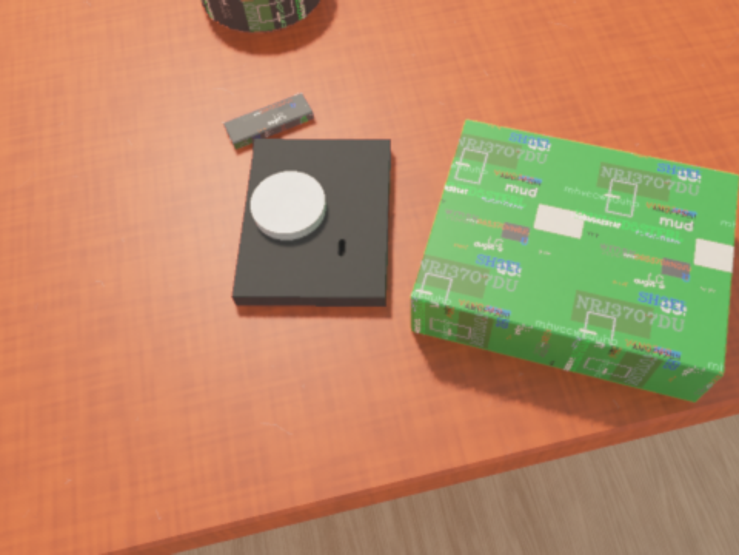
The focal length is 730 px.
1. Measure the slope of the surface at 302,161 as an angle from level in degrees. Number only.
0
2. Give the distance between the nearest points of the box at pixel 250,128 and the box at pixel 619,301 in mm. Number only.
94
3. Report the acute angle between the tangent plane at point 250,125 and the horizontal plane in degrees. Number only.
1
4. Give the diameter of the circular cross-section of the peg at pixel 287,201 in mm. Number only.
40
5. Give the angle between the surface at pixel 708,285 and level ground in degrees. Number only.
0
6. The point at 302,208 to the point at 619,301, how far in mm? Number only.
169
